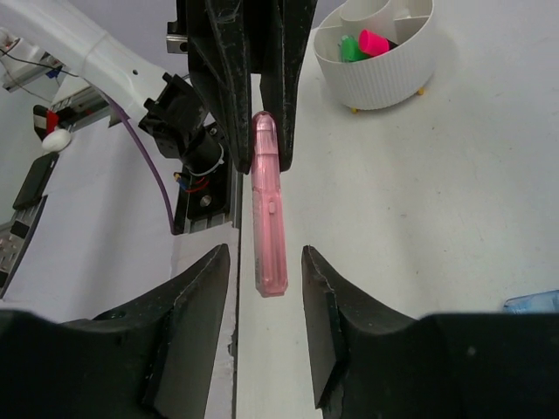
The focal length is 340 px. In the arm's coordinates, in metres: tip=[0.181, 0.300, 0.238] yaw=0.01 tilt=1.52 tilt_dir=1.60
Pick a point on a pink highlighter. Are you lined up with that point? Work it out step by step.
Pink highlighter: pixel (271, 259)
Where the gripper would land if lowered straight down: (265, 252)
Error right in the picture ≈ 0.002 m
Error up in the picture ≈ -0.003 m
Picture right, in the arm's axes = (cos(yaw), sin(yaw)) = (cos(0.01), sin(0.01)) = (1.000, 0.010)
Picture up, in the arm's axes = (-sin(yaw), cos(yaw)) = (-0.010, 1.000)
Move = error right × picture right + error up × picture up = 0.002 × (1.000, 0.010) + (-0.003) × (-0.010, 1.000) = (0.002, -0.003) m
Goal = tip + move = (0.181, 0.300) + (0.002, -0.003) = (0.183, 0.297) m
Length of the move = √(0.002² + (-0.003)²) = 0.004 m
Lined up (within 0.02 m)? 0.004 < 0.02, so yes
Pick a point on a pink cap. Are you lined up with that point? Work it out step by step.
Pink cap: pixel (373, 44)
Where the gripper would land if lowered straight down: (265, 252)
Error right in the picture ≈ 0.074 m
Error up in the picture ≈ 0.294 m
Picture right, in the arm's axes = (cos(yaw), sin(yaw)) = (cos(0.01), sin(0.01)) = (1.000, 0.010)
Picture up, in the arm's axes = (-sin(yaw), cos(yaw)) = (-0.010, 1.000)
Move = error right × picture right + error up × picture up = 0.074 × (1.000, 0.010) + 0.294 × (-0.010, 1.000) = (0.071, 0.295) m
Goal = tip + move = (0.181, 0.300) + (0.071, 0.295) = (0.252, 0.595) m
Length of the move = √(0.071² + 0.295²) = 0.303 m
Lined up (within 0.02 m)? 0.303 ≥ 0.02, so no
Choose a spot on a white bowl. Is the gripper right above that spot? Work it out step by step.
White bowl: pixel (379, 82)
Where the gripper would land if lowered straight down: (265, 252)
Error right in the picture ≈ 0.072 m
Error up in the picture ≈ 0.293 m
Picture right, in the arm's axes = (cos(yaw), sin(yaw)) = (cos(0.01), sin(0.01)) = (1.000, 0.010)
Picture up, in the arm's axes = (-sin(yaw), cos(yaw)) = (-0.010, 1.000)
Move = error right × picture right + error up × picture up = 0.072 × (1.000, 0.010) + 0.293 × (-0.010, 1.000) = (0.069, 0.294) m
Goal = tip + move = (0.181, 0.300) + (0.069, 0.294) = (0.250, 0.594) m
Length of the move = √(0.069² + 0.294²) = 0.302 m
Lined up (within 0.02 m)? 0.302 ≥ 0.02, so no
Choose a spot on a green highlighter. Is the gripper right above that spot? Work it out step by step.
Green highlighter: pixel (350, 51)
Where the gripper would land if lowered straight down: (265, 252)
Error right in the picture ≈ 0.049 m
Error up in the picture ≈ 0.301 m
Picture right, in the arm's axes = (cos(yaw), sin(yaw)) = (cos(0.01), sin(0.01)) = (1.000, 0.010)
Picture up, in the arm's axes = (-sin(yaw), cos(yaw)) = (-0.010, 1.000)
Move = error right × picture right + error up × picture up = 0.049 × (1.000, 0.010) + 0.301 × (-0.010, 1.000) = (0.046, 0.301) m
Goal = tip + move = (0.181, 0.300) + (0.046, 0.301) = (0.227, 0.601) m
Length of the move = √(0.046² + 0.301²) = 0.304 m
Lined up (within 0.02 m)? 0.304 ≥ 0.02, so no
